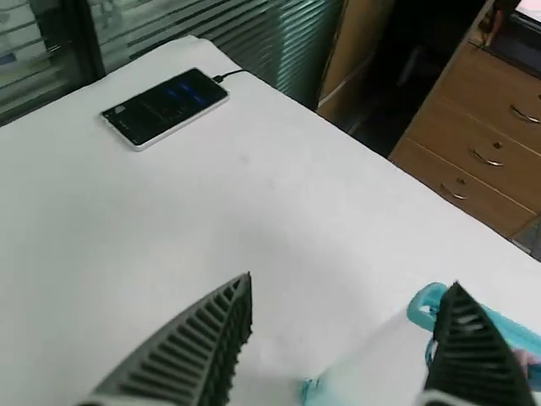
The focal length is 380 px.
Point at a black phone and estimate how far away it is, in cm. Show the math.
Position in the image: (165, 106)
Opposite edges: (118, 131), (216, 82)
Apparent size = sqrt((216 - 118)^2 + (131 - 82)^2) = 110 px
Actual size ≈ 13.4 cm
Depth = focal length * actual size / apparent size = 380 * 13.4 / 110 = 46.3 cm
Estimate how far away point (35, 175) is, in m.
0.38
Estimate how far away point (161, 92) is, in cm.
45.8
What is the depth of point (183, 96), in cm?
46.3
